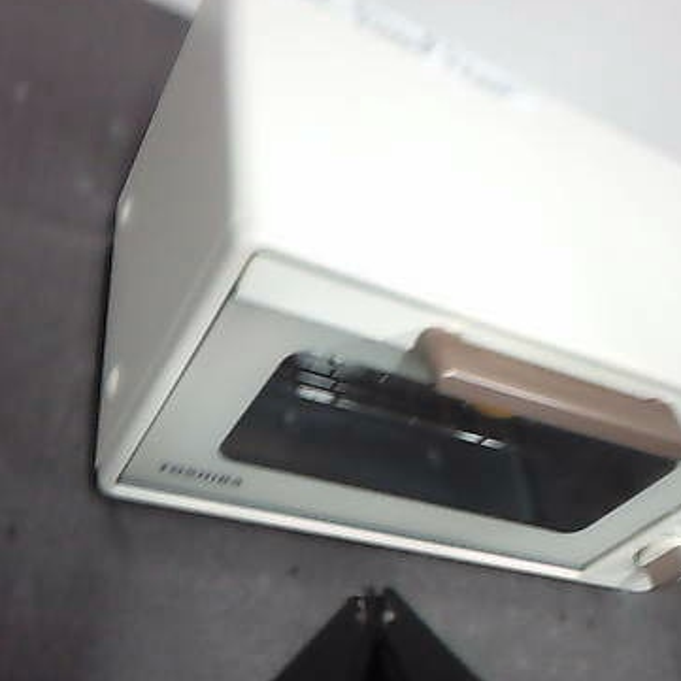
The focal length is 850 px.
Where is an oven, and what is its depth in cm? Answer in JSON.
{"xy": [476, 351], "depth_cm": 32.9}
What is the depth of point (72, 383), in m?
0.454
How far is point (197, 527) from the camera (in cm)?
44.8
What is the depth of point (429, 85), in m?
0.407
